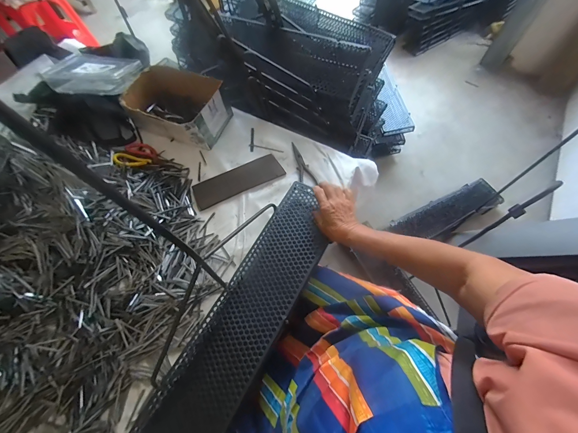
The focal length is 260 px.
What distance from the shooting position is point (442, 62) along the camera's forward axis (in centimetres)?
180.4

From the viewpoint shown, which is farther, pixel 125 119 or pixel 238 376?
pixel 125 119

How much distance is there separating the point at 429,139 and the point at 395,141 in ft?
1.19

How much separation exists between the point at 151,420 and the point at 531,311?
57.1 cm

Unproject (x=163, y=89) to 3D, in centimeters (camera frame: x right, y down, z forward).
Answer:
(-43.5, -43.8, 90.9)

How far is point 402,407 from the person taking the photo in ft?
0.76

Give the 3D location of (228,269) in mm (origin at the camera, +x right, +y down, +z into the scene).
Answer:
(-148, 130, 642)

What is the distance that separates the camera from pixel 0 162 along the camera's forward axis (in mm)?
631

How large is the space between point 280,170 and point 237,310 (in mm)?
398

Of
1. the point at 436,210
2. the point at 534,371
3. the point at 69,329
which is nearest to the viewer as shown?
the point at 534,371

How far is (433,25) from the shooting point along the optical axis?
1812 mm

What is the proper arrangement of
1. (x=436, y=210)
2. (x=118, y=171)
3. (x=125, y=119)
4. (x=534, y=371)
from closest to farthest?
1. (x=534, y=371)
2. (x=118, y=171)
3. (x=125, y=119)
4. (x=436, y=210)

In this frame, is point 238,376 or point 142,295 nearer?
point 238,376

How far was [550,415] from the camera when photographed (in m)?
0.17

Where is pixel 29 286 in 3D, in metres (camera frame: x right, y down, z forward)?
(-0.585, 0.158, 0.594)

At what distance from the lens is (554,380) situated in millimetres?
178

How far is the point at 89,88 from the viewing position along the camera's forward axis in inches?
30.57

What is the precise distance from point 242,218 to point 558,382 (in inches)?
24.34

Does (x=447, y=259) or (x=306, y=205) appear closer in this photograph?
(x=447, y=259)

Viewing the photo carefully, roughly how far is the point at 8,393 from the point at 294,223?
2.245ft

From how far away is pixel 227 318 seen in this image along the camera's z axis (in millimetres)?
527

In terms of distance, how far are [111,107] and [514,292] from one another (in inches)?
40.03

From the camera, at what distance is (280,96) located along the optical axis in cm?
77.8
